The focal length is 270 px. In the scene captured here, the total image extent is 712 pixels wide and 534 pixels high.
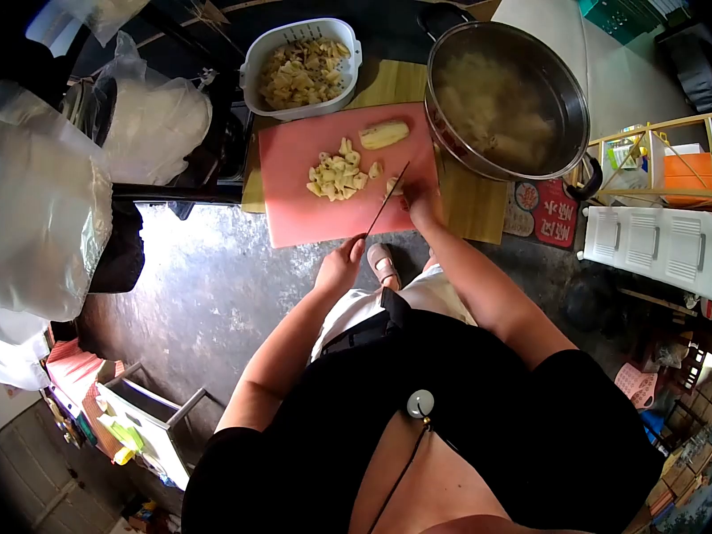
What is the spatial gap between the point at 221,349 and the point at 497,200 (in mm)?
1513

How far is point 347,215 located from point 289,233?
0.418 ft

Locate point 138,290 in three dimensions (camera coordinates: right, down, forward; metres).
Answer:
(-1.431, 0.138, 1.370)

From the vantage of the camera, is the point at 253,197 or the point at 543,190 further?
the point at 543,190

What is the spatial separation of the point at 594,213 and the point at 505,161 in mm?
1074

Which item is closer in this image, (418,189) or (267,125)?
(418,189)

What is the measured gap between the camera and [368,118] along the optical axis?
526 millimetres

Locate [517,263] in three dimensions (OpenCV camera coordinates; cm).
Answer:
(80.4, -2.3, 120.1)

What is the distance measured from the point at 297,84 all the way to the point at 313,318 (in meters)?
0.445

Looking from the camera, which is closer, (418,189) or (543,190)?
(418,189)

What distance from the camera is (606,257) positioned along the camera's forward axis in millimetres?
872

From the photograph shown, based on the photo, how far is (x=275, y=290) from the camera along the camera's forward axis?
1325 mm

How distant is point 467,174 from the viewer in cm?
52.7

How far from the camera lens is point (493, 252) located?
46.27 inches

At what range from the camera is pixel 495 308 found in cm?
33.1

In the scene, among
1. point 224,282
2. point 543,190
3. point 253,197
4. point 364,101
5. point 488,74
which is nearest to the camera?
point 488,74

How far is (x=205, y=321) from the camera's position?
137.9cm

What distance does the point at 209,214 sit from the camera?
128.6 centimetres

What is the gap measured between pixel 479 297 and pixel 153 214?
1.771m

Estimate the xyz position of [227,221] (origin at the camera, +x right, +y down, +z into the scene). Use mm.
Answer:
(-665, -237, 1297)

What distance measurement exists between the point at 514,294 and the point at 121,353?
2.483 m

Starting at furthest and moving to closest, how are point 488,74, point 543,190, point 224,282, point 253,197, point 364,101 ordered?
point 224,282, point 543,190, point 253,197, point 364,101, point 488,74

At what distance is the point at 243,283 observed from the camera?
4.395ft
